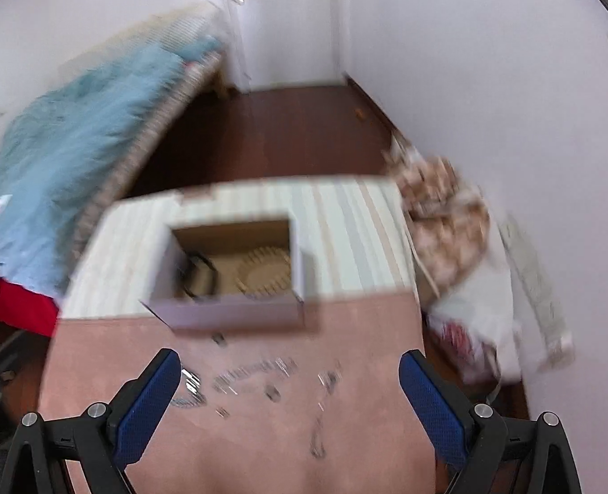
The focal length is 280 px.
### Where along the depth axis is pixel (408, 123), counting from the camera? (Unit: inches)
Around 49.4 inches.

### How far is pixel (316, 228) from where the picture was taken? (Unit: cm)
Around 42.6 centimeters.

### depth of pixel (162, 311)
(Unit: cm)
Around 28.8 centimeters.

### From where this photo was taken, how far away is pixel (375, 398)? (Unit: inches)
Around 10.5 inches.

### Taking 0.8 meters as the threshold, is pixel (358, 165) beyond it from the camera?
Yes.

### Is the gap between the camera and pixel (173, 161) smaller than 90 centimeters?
No.

